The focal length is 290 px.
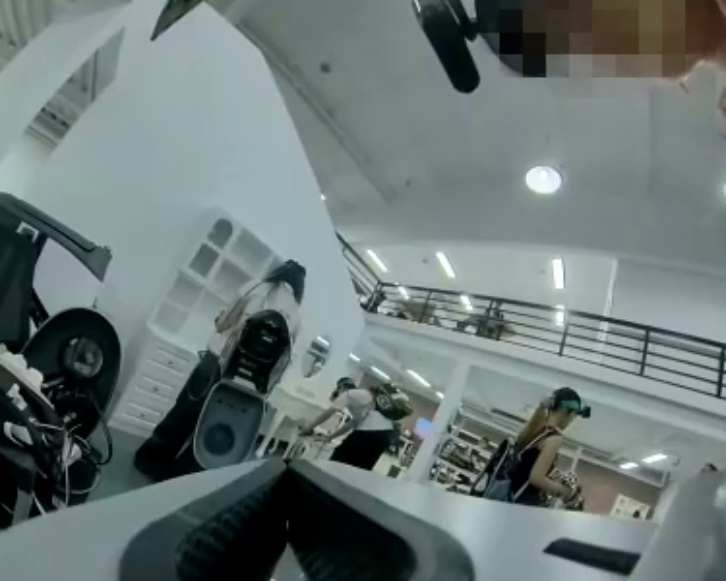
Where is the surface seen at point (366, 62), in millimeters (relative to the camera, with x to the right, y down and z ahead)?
(267, -3892, 4478)

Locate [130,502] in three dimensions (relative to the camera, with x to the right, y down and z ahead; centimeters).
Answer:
(-6.1, 6.0, 5.1)

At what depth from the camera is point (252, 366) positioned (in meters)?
1.349

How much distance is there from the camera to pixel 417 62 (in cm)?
422.8

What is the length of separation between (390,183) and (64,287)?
6.484 metres

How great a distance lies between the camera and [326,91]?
5.173 metres

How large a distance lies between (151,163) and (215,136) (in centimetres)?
63.6

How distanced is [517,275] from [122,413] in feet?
23.333

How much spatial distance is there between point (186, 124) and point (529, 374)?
17.279 feet

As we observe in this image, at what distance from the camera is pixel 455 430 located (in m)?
4.712

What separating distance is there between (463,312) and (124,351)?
547.2 cm

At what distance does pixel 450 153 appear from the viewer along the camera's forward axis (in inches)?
213.34

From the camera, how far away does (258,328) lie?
4.354 ft

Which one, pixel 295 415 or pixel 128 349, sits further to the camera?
pixel 295 415

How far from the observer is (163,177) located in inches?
75.60

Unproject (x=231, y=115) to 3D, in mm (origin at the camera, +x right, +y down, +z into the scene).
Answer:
(-1116, -1661, 2308)

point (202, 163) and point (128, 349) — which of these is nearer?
point (128, 349)

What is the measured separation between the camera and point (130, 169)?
5.643 ft

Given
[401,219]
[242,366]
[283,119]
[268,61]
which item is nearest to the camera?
[242,366]

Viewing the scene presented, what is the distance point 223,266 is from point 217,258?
0.282 feet

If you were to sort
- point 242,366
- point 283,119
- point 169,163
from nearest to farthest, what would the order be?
point 242,366
point 169,163
point 283,119

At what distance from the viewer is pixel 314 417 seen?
3093 mm
